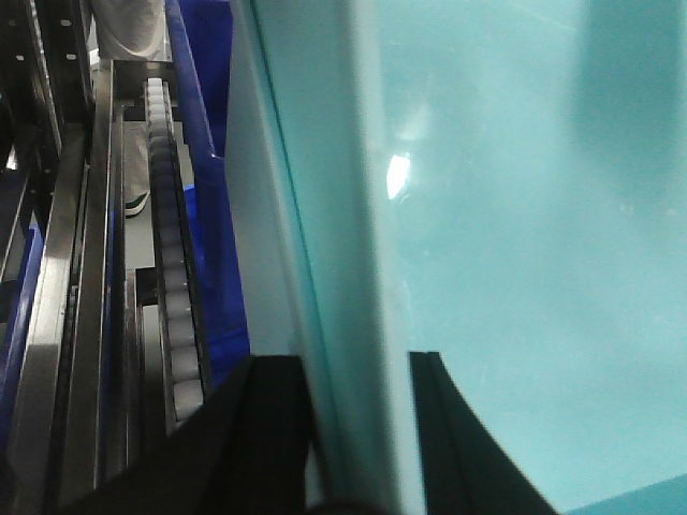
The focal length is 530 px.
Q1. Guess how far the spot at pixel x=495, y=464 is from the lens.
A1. 0.075 meters.

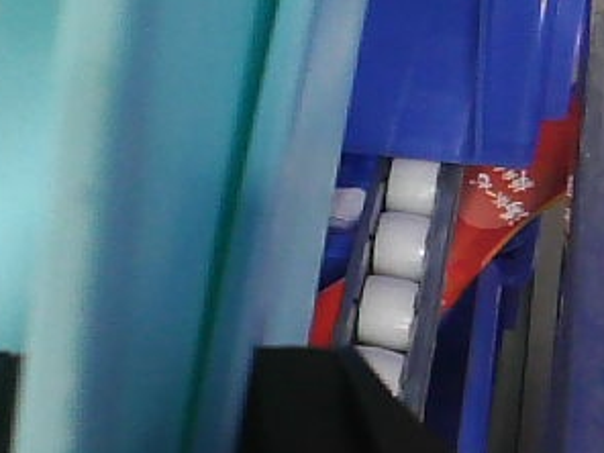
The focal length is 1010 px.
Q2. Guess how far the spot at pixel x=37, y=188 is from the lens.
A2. 0.217 meters.

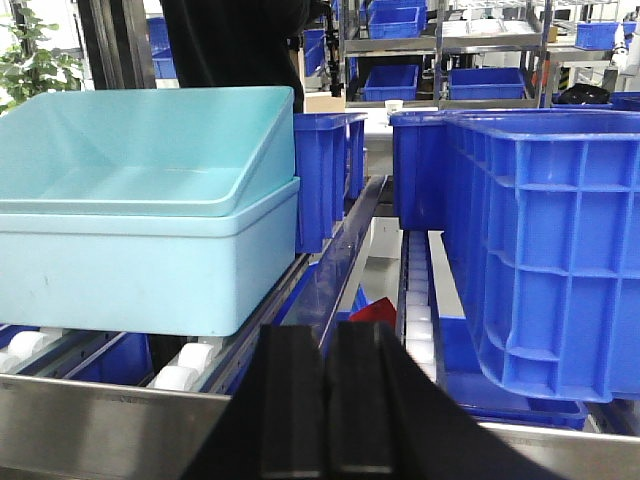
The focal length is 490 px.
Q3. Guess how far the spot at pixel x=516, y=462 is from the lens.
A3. 0.067 meters.

